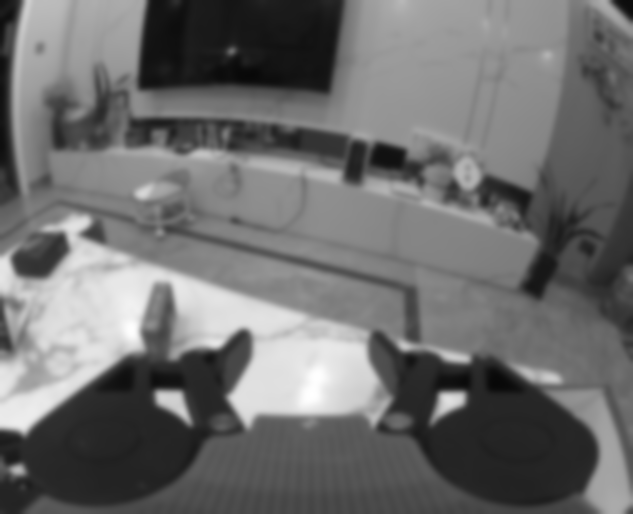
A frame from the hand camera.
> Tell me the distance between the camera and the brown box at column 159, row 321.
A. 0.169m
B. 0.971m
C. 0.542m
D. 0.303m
D. 0.303m
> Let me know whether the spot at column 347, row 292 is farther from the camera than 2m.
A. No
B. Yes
A. No
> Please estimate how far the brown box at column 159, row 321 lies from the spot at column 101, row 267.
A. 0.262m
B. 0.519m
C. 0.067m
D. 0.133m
A. 0.262m
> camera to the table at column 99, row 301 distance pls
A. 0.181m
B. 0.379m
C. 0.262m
B. 0.379m
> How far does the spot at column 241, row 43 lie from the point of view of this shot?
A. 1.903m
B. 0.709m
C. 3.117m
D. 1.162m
D. 1.162m
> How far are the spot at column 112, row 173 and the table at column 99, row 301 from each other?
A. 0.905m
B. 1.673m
B. 1.673m
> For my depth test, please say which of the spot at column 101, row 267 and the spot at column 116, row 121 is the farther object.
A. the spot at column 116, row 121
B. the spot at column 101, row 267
A. the spot at column 116, row 121
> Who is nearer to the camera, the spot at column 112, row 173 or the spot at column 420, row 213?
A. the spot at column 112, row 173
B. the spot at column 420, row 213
B. the spot at column 420, row 213
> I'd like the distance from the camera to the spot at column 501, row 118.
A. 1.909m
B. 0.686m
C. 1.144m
C. 1.144m
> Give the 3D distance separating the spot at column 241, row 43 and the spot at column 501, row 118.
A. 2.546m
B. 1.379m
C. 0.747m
B. 1.379m
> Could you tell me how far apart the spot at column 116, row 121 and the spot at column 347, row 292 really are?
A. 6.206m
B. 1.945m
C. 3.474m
B. 1.945m
